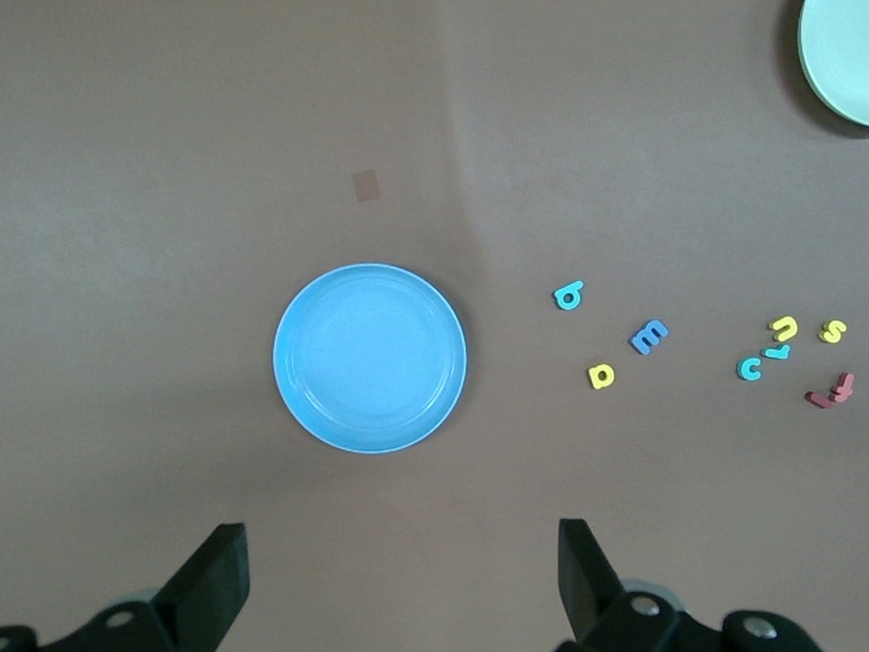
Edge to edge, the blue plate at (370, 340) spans 0.198 m.
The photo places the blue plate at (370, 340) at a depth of 0.558 m.
